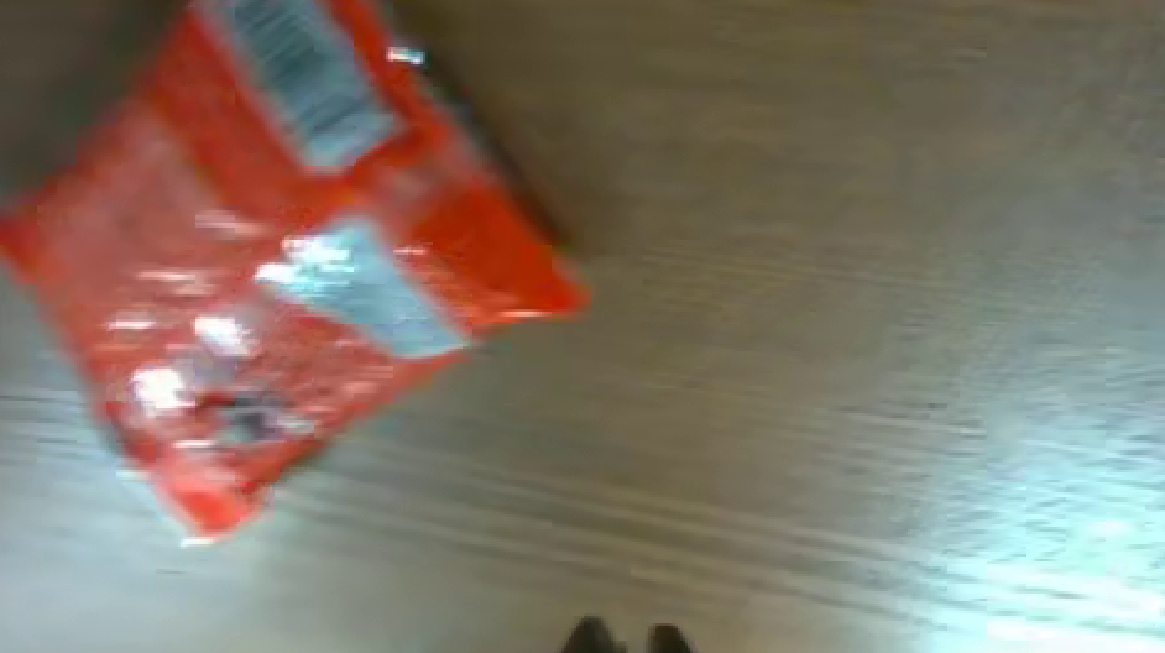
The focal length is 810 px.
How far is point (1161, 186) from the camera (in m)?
0.172
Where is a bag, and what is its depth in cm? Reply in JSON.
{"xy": [285, 223], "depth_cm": 18.3}
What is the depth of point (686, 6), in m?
0.176
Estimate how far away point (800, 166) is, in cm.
18.6
